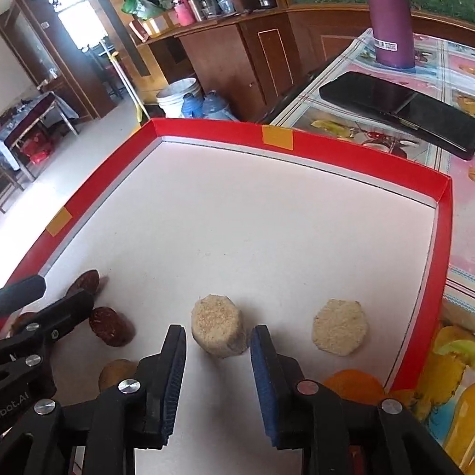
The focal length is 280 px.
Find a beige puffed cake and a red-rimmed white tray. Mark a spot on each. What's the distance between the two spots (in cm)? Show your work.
Beige puffed cake: pixel (218, 325), depth ≈ 11.9 cm
Red-rimmed white tray: pixel (443, 238), depth ≈ 11.3 cm
Gap in the image plane ≈ 12.5 cm
Depth gap = 11.9 - 11.3 = 0.6 cm
Total distance = sqrt(gap in the image plane^2 + depth gap^2) = sqrt(12.5^2 + 0.6^2) = 12.5 cm
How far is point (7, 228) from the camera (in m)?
2.321
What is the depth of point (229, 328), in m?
0.117
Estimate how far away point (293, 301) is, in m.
0.141
